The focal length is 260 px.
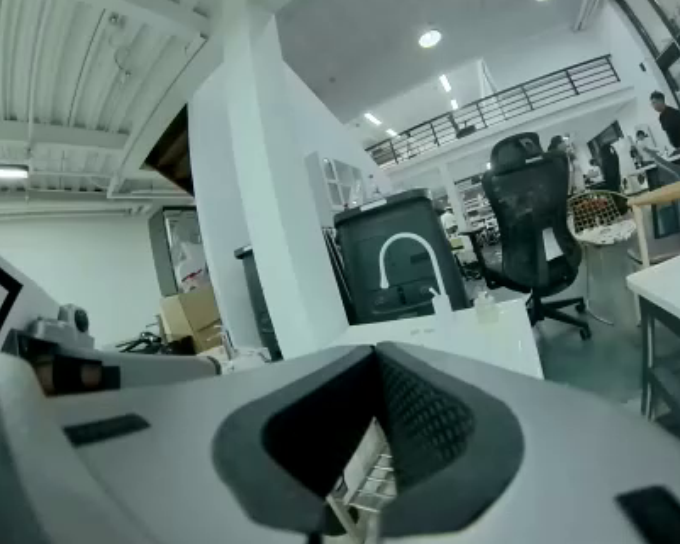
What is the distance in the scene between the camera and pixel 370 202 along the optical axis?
1.150m

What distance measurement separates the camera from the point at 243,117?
1002 millimetres

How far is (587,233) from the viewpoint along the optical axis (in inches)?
46.46

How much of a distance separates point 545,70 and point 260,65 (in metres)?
6.630

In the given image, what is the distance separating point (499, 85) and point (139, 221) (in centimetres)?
780.7

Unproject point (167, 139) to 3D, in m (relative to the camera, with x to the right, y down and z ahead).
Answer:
(-1.851, -1.275, 2.222)

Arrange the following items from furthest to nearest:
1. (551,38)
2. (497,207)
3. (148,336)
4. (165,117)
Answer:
(551,38) → (165,117) → (148,336) → (497,207)

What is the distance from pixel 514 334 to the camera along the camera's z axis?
1.965 ft

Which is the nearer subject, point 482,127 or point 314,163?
point 314,163

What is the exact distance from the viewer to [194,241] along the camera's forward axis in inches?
95.35

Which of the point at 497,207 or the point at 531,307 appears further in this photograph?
the point at 531,307

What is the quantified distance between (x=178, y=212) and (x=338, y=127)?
2.475m

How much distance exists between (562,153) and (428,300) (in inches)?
40.53

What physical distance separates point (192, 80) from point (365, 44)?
4772 mm

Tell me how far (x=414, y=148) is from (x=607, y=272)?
207.11 inches

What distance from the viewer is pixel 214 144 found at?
173.8cm

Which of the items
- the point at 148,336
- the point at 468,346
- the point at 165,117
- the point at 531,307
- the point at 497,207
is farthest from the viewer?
the point at 165,117

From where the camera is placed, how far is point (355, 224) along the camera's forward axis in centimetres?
127.0

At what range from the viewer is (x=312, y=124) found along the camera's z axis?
2.897m

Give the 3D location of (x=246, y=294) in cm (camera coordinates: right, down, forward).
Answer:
(-65.7, 16.5, 181.5)

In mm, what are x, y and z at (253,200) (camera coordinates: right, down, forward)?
(-372, -291, 1043)

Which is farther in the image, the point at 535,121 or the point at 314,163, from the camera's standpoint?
the point at 535,121

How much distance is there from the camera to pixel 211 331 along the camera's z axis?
175.9cm
